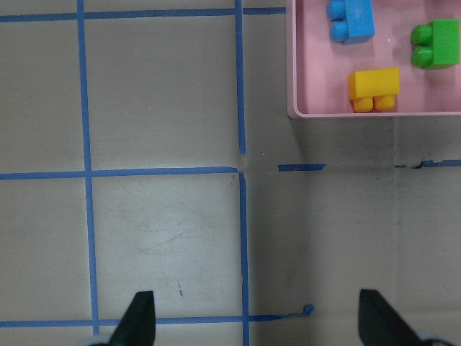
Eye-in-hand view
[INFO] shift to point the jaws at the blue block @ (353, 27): 155mm to the right, then 229mm up
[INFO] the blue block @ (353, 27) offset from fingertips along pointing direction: 340mm
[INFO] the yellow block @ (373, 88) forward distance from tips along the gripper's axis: 335mm
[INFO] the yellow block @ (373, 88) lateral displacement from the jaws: 186mm to the right
